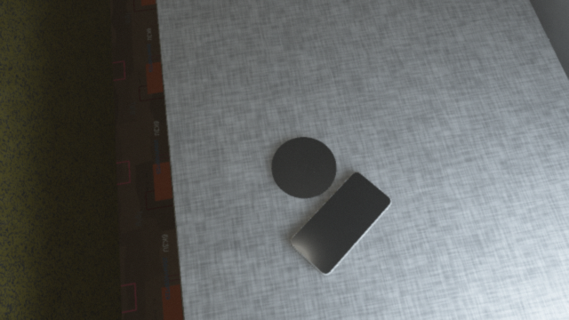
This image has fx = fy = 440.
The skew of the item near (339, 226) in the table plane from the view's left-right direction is 47 deg.
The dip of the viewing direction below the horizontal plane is 68 deg.
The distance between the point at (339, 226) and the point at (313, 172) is 92 millimeters.
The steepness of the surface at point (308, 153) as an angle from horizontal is 0 deg.
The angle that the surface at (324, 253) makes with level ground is 0 deg.
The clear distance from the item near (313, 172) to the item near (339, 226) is 11 millimeters.
